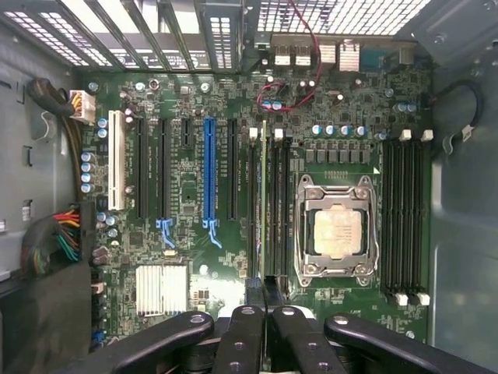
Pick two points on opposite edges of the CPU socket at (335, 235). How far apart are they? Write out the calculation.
True size ~ 8.3 cm
Endpoints: (335, 186), (336, 277)
Size in pixels = sqrt((336 - 335)**2 + (277 - 186)**2) = 91 px
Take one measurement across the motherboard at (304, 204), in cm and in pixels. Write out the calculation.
True size ~ 30.5 cm
Endpoints: (97, 207), (429, 203)
Size in pixels = sqrt((429 - 97)**2 + (207 - 203)**2) = 332 px
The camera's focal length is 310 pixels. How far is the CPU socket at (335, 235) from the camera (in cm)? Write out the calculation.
Depth = focal length * true size / size in pixels = 310 * 8.3 / 91 = 28.3 cm
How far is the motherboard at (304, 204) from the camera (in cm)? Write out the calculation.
Depth = focal length * true size / size in pixels = 310 * 30.5 / 332 = 28.5 cm
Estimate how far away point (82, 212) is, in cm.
25.4
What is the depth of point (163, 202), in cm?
27.5
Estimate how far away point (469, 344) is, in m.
0.240
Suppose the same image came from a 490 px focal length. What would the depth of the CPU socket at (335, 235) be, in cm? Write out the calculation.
Depth = focal length * true size / size in pixels = 490 * 8.3 / 91 = 44.7 cm
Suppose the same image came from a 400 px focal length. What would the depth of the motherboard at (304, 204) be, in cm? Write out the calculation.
Depth = focal length * true size / size in pixels = 400 * 30.5 / 332 = 36.7 cm
